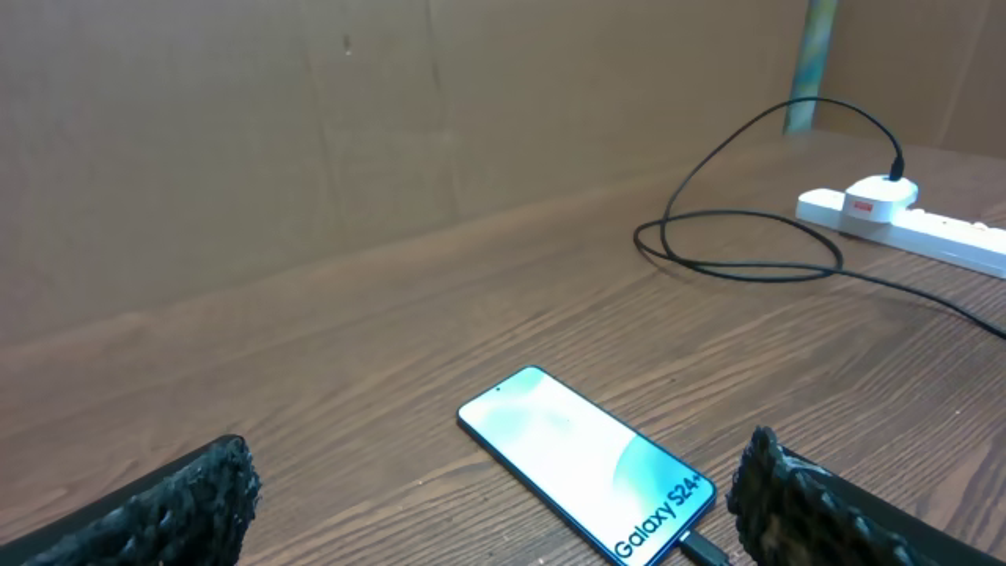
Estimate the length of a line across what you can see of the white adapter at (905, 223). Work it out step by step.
Real size ≈ 6.3 cm
Opposite edges: (899, 247), (916, 188)
Size in the image = sqrt((916 - 899)^2 + (247 - 188)^2) = 61 px
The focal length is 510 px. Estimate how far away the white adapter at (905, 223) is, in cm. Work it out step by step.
Depth = focal length * real size / size in the image = 510 * 6.3 / 61 = 52.7 cm
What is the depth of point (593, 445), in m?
0.31
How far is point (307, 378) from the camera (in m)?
0.41
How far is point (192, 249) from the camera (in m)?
0.54
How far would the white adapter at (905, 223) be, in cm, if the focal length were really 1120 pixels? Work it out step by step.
Depth = focal length * real size / size in the image = 1120 * 6.3 / 61 = 115.7 cm
